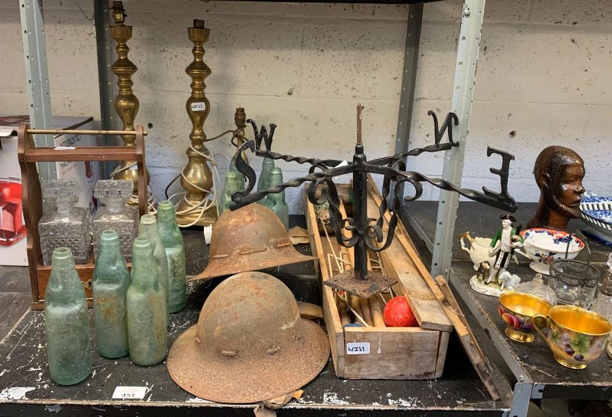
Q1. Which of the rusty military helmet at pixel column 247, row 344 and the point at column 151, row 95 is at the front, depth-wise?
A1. the rusty military helmet at pixel column 247, row 344

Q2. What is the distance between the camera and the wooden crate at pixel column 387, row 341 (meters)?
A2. ~1.34 m

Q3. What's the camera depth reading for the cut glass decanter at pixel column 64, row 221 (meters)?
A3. ~1.52 m

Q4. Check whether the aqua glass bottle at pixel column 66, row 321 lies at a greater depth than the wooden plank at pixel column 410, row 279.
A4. no

